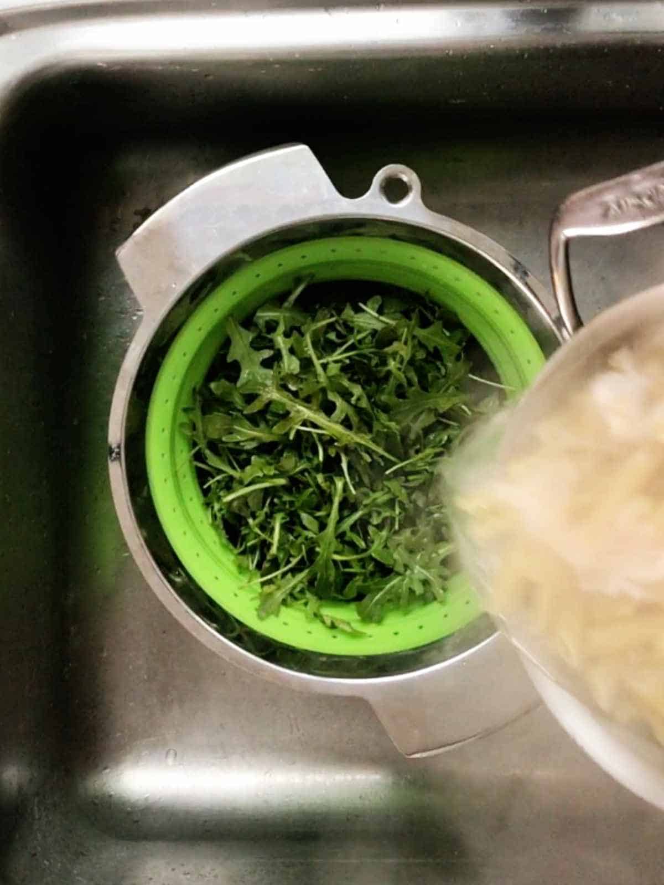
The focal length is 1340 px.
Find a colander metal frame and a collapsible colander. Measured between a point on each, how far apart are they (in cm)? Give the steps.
Colander metal frame: at (307, 211), depth ≈ 64.2 cm
Collapsible colander: at (276, 250), depth ≈ 66.9 cm
Difference in the image plane ≈ 2.2 cm
Depth difference = 66.9 - 64.2 = 2.7 cm
Straight-line distance = √(difference in the image plane² + depth difference²) = √(2.2² + 2.7²) = 3.5 cm
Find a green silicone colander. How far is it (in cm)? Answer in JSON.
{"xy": [195, 367], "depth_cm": 69.2}
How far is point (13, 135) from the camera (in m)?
0.679
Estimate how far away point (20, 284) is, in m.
0.715
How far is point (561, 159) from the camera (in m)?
0.733
